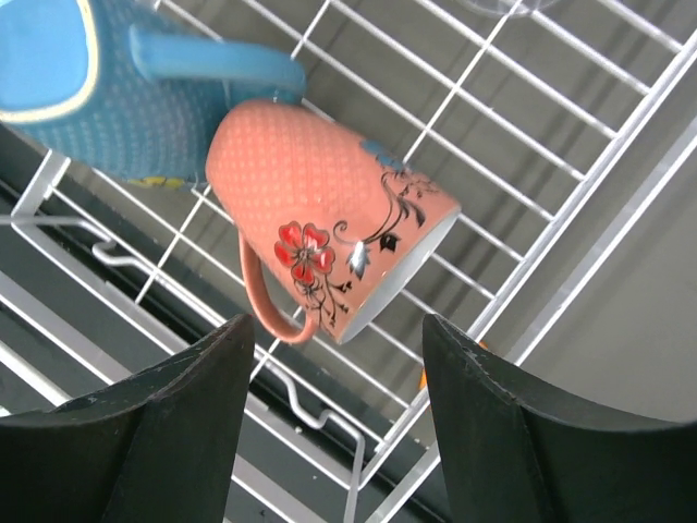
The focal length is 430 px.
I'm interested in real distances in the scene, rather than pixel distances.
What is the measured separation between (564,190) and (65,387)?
34.8cm

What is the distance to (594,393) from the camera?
265mm

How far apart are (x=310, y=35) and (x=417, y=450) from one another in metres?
0.274

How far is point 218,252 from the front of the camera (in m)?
0.277

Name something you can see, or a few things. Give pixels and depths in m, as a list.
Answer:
- blue mug (99, 88): 0.141 m

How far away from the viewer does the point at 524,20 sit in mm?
255

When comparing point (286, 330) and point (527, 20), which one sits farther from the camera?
point (527, 20)

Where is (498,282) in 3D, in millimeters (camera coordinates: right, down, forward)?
(93, 11, 265)

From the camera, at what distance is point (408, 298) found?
270mm

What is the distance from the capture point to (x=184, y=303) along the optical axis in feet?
0.915

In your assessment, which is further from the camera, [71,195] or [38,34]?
[71,195]

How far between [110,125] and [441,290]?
0.196m

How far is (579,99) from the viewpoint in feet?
0.839

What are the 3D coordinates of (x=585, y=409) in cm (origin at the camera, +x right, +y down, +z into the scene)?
(4.1, 2.5, 7.2)

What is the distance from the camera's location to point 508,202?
0.861 ft

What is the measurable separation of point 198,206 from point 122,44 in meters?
0.117

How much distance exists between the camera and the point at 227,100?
0.201 m
